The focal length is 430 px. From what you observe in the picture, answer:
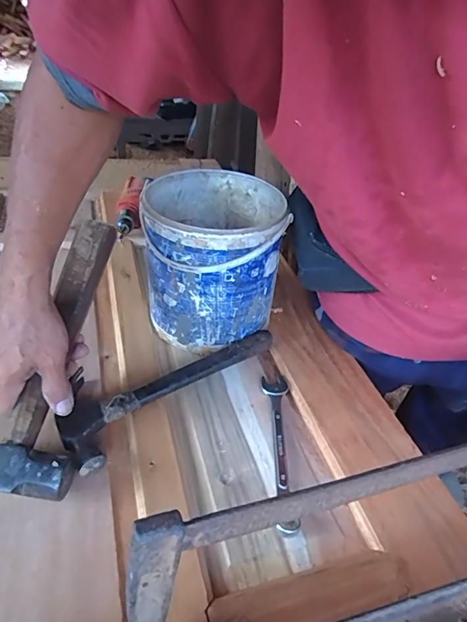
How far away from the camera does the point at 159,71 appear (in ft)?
0.904

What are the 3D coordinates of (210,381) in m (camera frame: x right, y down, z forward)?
(-0.029, 0.088, 0.531)

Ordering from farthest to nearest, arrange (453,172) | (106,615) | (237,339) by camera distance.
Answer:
(237,339)
(106,615)
(453,172)

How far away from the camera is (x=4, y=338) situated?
374 millimetres

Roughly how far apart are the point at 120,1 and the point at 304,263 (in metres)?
0.338

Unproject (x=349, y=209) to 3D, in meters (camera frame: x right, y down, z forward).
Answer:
(0.087, -0.076, 0.320)

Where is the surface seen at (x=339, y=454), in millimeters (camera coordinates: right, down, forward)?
(115, 157, 464)

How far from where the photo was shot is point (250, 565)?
37.3 cm

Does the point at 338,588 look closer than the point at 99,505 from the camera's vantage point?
Yes

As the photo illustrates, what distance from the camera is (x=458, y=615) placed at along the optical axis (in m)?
0.341

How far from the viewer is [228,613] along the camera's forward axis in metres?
0.335

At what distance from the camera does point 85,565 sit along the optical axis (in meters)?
0.357

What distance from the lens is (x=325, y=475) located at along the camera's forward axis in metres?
0.462

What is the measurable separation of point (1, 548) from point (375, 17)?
1.503 feet

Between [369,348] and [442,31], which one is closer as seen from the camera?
[442,31]

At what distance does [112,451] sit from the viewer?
0.441 meters

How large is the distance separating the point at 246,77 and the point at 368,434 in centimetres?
39.8

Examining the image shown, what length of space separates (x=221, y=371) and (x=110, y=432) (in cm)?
15.4

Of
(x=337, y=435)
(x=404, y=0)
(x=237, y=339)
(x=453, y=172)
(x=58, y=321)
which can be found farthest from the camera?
(x=237, y=339)

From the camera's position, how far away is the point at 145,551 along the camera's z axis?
0.739 feet

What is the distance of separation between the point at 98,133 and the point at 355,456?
421mm

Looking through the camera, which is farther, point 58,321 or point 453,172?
point 58,321

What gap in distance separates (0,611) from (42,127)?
0.387 metres
